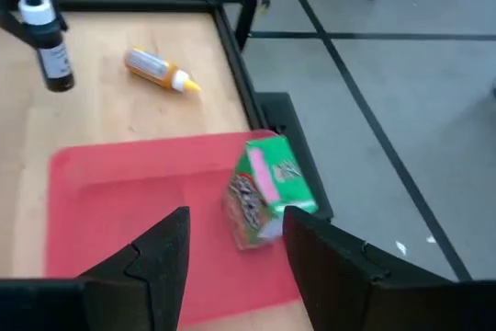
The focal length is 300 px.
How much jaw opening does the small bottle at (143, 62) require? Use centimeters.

Around 3.3 cm.

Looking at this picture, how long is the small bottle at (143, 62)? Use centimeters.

Around 11.8 cm.

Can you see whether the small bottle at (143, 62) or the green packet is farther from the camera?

The small bottle.

